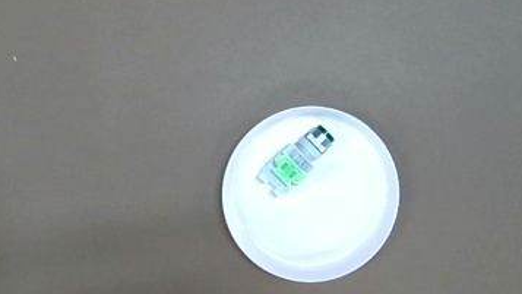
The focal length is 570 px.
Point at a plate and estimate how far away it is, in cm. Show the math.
Pixel: (318, 233)
Opposite edges: (222, 194), (398, 194)
Size in pixels = 398 − 222 = 176 px
True size ≈ 18.4 cm
Depth = focal length × true size / size in pixels = 570 × 18.4 / 176 = 59.6 cm
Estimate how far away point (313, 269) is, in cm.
60.1
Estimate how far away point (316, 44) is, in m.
0.592
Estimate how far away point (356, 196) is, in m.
0.600
